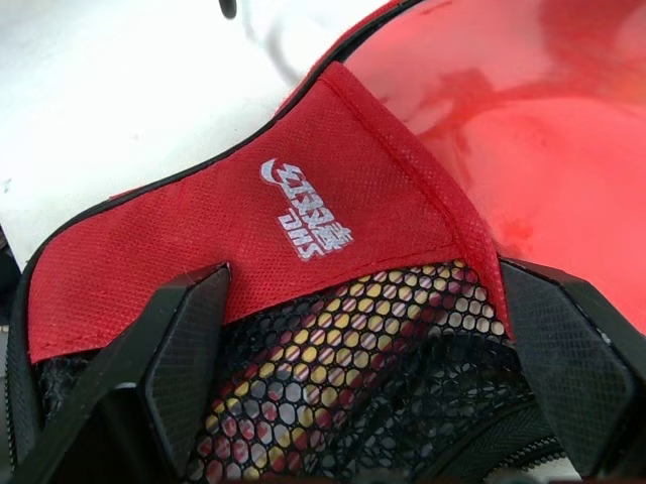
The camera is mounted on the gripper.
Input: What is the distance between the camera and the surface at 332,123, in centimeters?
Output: about 12.7 centimetres
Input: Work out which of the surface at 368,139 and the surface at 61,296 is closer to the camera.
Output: the surface at 61,296
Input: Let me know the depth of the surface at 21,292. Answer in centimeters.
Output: about 10.8 centimetres
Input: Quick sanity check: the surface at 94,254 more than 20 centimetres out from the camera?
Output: no
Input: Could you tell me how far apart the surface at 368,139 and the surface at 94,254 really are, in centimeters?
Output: about 8.6 centimetres
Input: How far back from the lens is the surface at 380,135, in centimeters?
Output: about 12.0 centimetres
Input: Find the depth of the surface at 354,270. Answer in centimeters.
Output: about 10.5 centimetres
